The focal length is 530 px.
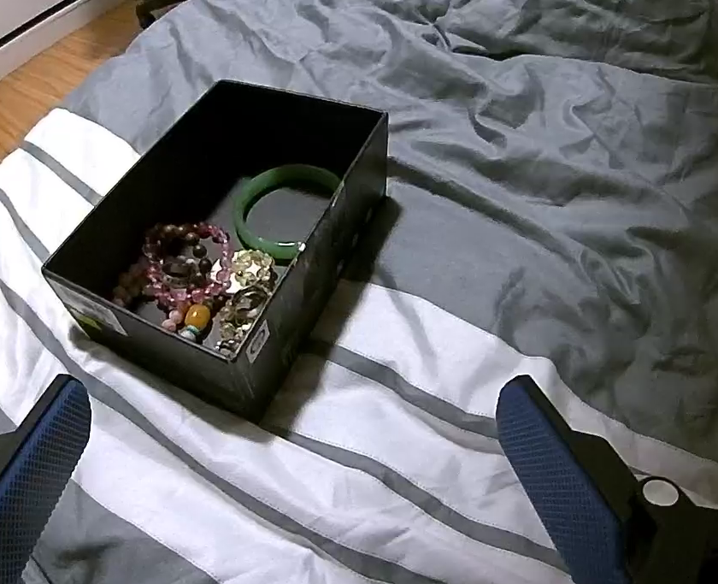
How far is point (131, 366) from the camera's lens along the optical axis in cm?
24.7

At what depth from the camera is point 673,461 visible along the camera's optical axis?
0.747 feet

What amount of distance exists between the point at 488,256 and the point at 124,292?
0.687 feet

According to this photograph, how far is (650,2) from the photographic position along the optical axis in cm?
35.6

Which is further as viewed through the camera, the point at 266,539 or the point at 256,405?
the point at 256,405

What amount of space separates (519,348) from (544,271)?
0.050m

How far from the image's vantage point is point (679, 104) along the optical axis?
1.094ft

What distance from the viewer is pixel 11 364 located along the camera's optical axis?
9.41 inches

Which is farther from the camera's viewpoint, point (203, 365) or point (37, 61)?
point (37, 61)

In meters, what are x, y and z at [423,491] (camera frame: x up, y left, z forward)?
(-0.090, -0.030, 0.226)

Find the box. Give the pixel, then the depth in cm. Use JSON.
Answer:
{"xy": [331, 280], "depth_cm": 28.2}

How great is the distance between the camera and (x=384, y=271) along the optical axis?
295mm

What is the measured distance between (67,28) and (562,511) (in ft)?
7.216

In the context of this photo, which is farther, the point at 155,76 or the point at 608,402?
the point at 155,76

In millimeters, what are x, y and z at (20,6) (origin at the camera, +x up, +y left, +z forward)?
(1049, 1240, 1453)

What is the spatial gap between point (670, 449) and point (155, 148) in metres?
0.327

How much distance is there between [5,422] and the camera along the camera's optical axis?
21.9 cm

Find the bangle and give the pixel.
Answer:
[284,209]

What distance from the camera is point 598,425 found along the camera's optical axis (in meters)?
0.245
